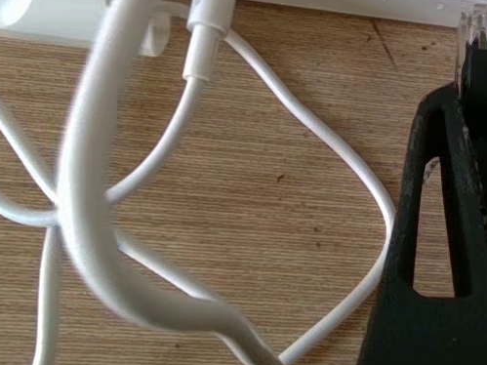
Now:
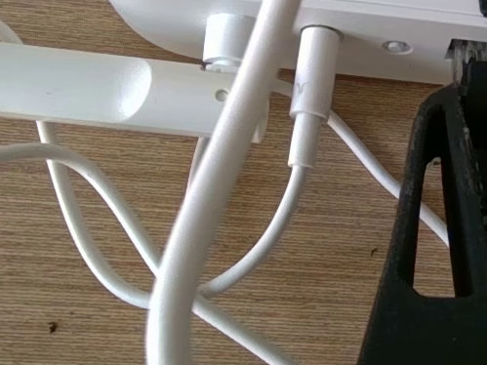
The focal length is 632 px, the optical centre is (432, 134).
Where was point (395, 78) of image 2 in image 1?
[309, 6]
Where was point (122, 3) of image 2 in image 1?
out of view
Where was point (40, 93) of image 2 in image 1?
out of view
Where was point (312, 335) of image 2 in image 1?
[213, 260]
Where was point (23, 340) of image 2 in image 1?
out of view
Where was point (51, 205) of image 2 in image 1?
out of view
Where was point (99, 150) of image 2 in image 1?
out of view
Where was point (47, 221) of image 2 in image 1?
out of view
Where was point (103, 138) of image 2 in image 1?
out of view
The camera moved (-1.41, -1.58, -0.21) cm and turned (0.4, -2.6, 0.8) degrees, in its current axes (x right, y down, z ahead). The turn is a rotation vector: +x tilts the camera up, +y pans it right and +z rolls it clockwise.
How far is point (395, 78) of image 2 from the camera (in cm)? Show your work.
Match in image 1: (309, 6)
Lens distortion: small
Corrected for the turn = (309, 6) rotated by (-0.4, 2.6, -0.8) degrees = (337, 13)
Parallax in y = 13 - 78 = -65 px
Pixels from centre = 13 - 134 = -121 px
Depth = (focal length * move down - pixels from centre * move ahead) / parallax = (632 * (-1.58) - (-121) * (-0.21)) / (-65) = (-998.56 - 25.41) / (-65) = -1023.97 / (-65) = 15.8 cm
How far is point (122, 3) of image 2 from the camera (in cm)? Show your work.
Match in image 1: out of view, so can't triangulate
Estimated depth ≈ 13.1 cm
